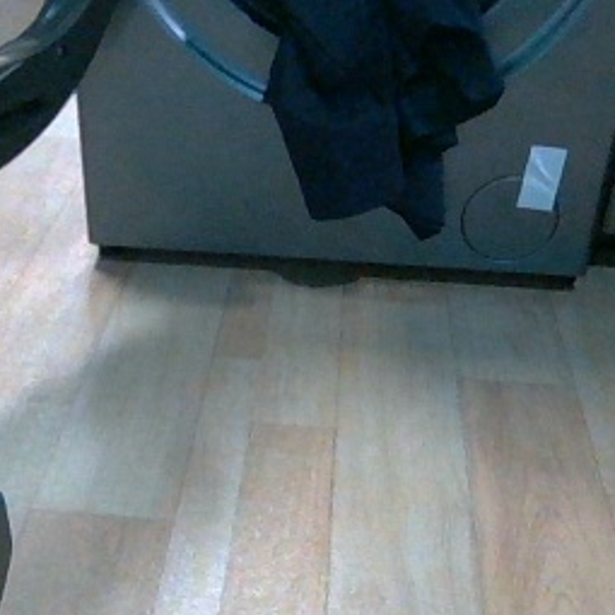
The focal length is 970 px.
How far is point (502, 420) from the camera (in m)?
1.002
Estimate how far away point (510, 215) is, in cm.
111.4
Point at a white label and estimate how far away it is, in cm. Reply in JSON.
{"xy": [546, 162], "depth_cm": 107.0}
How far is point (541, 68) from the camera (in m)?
1.004
